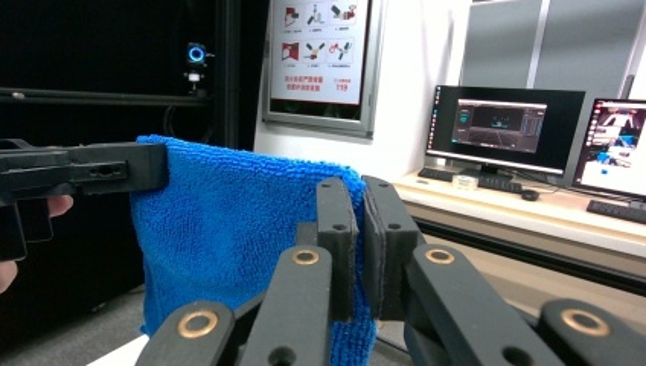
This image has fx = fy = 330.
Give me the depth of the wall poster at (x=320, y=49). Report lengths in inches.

~57.3 in

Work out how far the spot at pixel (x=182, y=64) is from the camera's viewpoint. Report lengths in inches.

~54.6 in

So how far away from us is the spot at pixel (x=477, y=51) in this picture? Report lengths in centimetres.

~170.9 cm

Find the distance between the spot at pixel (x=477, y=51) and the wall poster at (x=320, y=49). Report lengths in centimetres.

~85.7 cm

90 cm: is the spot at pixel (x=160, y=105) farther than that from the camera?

yes

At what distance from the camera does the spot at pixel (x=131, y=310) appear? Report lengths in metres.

~1.575 m

